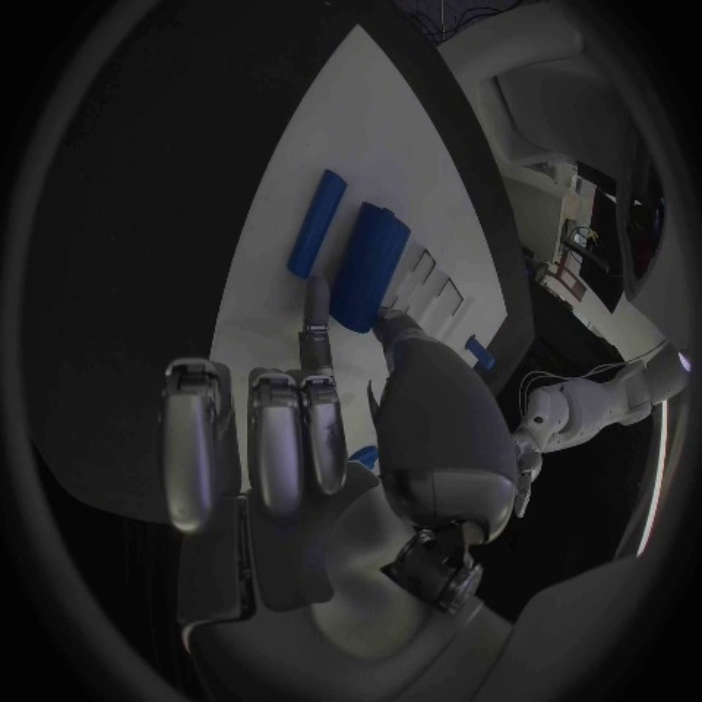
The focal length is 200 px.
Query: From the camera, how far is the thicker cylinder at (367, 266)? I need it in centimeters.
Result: 10.8cm
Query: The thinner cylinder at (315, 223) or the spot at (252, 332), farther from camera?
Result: the spot at (252, 332)
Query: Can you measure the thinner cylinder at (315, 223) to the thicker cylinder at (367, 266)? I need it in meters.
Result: 0.035m
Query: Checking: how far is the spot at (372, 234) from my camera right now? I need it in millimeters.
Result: 102mm
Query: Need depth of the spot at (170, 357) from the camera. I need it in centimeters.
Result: 11.0cm
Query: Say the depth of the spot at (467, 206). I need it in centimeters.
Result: 14.4cm
